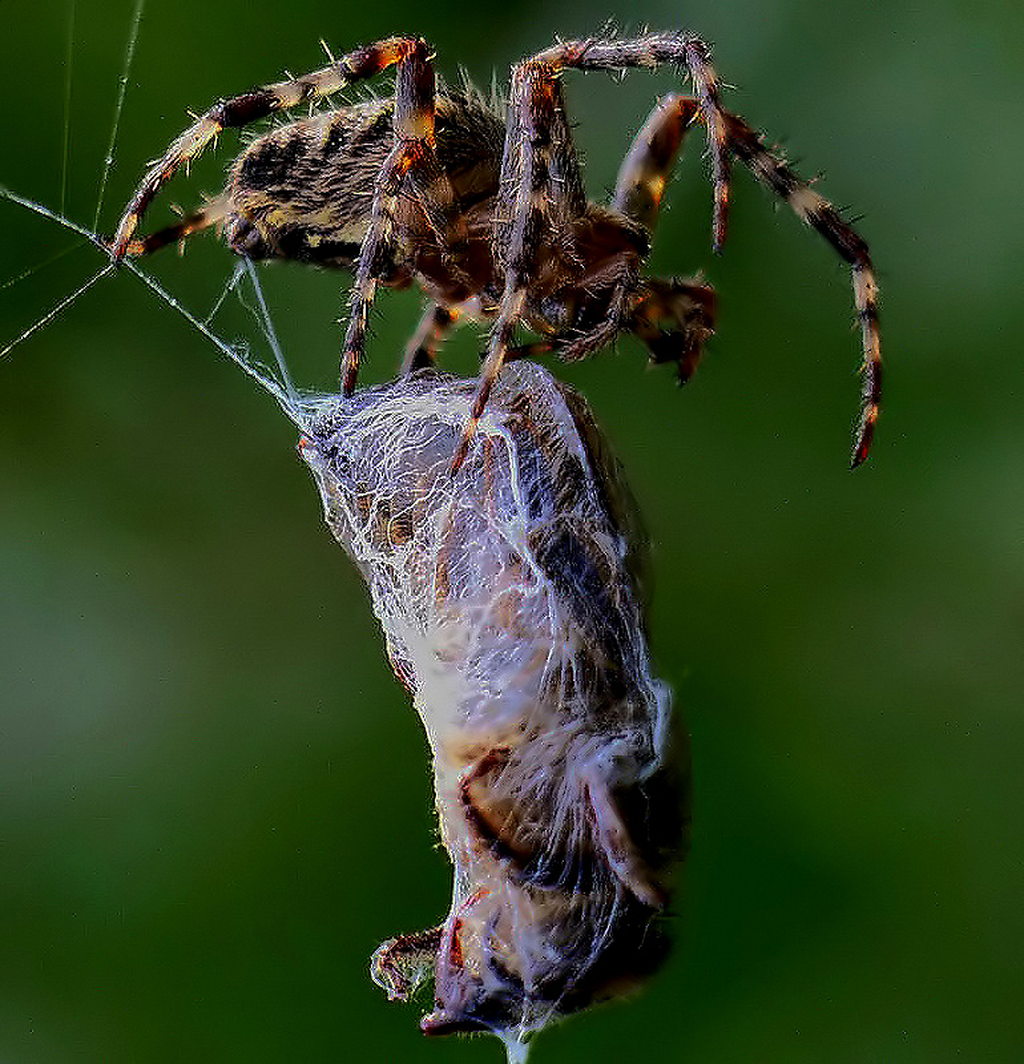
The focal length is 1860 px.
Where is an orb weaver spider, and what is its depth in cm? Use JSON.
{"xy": [495, 208], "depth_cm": 4.6}
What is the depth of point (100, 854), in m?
0.059
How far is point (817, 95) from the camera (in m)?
0.062
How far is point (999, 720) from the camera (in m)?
0.059
